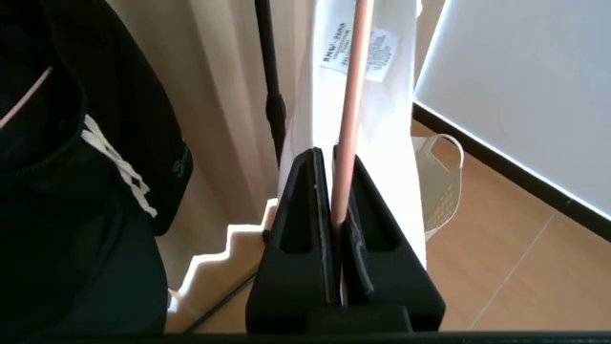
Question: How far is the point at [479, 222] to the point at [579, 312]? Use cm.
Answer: About 40.4 centimetres, straight-line.

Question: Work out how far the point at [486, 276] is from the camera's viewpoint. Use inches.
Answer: Around 43.9 inches.

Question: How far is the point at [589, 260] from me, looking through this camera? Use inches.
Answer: Looks like 44.2 inches.

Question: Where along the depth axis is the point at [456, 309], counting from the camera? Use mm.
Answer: It's 1055 millimetres away.

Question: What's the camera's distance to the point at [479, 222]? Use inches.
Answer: The depth is 49.6 inches.

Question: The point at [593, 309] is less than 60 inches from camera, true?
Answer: Yep.

